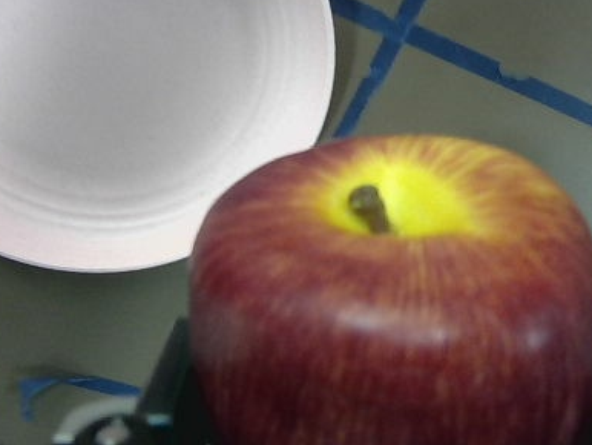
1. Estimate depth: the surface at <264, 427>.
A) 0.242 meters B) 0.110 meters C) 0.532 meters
B)
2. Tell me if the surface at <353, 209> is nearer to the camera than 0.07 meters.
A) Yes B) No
B)
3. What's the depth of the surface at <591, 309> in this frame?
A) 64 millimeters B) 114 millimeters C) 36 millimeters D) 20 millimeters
B)
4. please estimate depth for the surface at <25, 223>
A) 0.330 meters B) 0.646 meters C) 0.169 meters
A)
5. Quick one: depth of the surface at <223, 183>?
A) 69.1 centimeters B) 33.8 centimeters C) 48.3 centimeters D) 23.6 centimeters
B)
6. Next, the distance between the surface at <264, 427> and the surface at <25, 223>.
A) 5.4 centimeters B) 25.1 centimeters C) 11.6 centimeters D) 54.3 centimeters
B)
